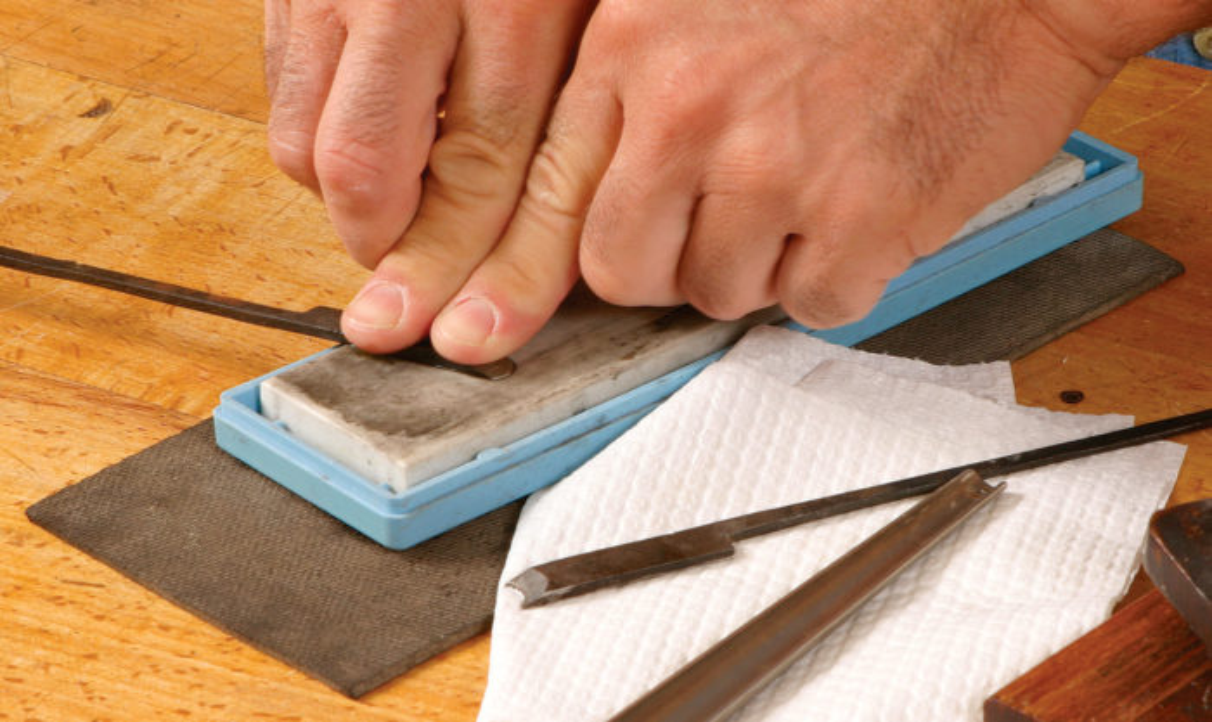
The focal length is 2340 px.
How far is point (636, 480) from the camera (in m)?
0.489
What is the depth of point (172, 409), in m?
0.520
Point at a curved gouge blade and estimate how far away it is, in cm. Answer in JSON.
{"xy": [622, 563], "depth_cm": 46.4}
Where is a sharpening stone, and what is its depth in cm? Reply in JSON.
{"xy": [544, 381], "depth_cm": 50.9}
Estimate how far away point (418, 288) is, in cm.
52.1
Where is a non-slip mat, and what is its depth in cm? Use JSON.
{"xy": [452, 579], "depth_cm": 47.4}
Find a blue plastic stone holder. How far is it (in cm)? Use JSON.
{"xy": [638, 402], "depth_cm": 51.5}
